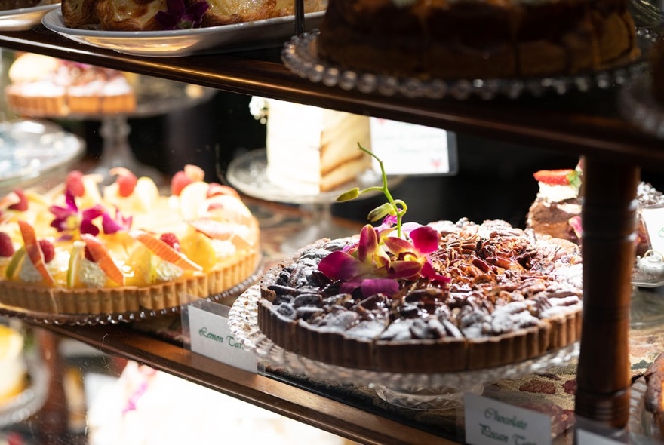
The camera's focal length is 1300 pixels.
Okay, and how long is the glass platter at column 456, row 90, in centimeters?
Around 29.4 centimeters, longest side.
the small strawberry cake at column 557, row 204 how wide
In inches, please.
Roughly 3.1 inches.
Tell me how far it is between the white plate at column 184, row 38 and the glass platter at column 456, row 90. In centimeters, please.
It's about 31.5 centimeters.
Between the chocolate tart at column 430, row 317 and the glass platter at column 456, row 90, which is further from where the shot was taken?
The chocolate tart is more distant.
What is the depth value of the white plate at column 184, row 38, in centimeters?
Its depth is about 124.6 centimeters.
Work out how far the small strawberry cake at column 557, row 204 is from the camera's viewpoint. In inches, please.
It's about 58.7 inches away.
